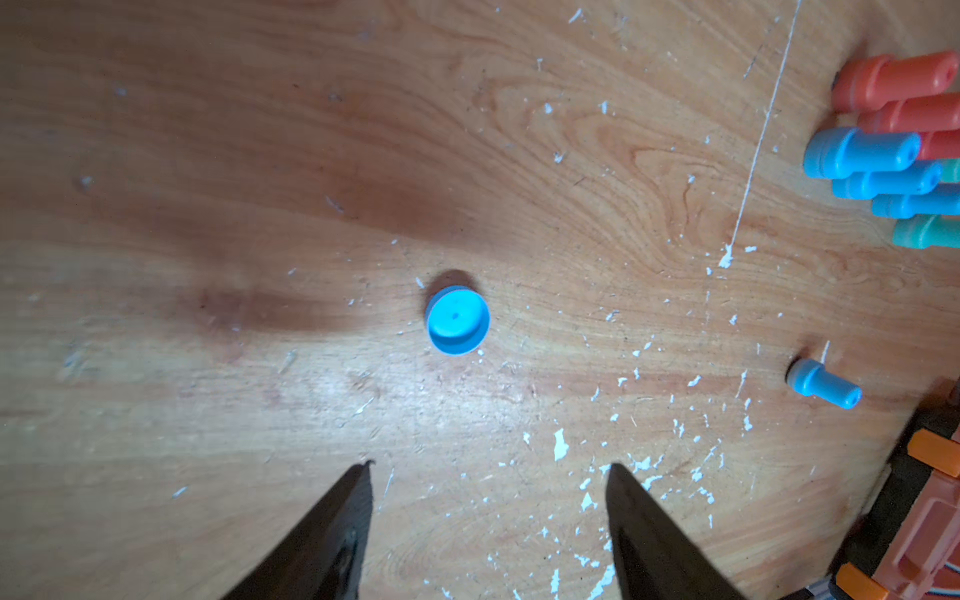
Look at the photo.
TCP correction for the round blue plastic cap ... 1.1 cm left, then 1.5 cm up
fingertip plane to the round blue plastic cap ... 5.6 cm
